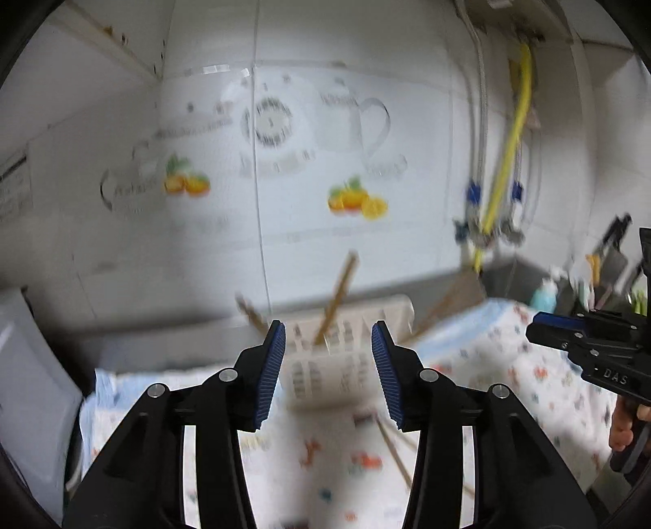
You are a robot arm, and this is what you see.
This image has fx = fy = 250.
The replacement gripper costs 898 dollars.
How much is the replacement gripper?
898 dollars
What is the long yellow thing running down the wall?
A hose or pipe
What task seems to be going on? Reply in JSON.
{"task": "handling wooden sticks and a white slotted basket on a cloth-covered counter"}
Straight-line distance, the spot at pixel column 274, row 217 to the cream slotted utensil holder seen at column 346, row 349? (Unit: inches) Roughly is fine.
8 inches
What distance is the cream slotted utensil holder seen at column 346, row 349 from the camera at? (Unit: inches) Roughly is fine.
11 inches
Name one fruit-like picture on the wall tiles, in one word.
Orange
